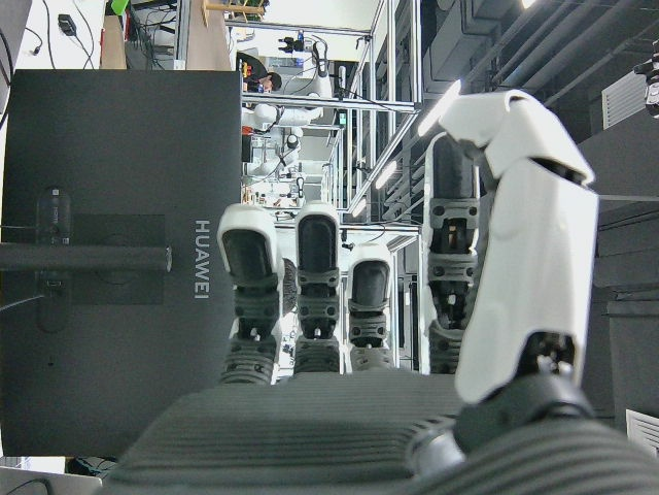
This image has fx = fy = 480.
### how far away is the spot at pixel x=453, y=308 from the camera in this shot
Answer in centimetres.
16.9 centimetres

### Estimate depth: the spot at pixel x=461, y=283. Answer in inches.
6.6 inches

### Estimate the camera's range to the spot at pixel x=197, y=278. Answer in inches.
25.1 inches

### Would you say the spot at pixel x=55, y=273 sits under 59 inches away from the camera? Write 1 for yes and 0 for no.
1

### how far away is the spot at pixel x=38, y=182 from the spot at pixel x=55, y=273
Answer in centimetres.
12.5 centimetres

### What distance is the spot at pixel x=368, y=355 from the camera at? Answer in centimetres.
21.3 centimetres

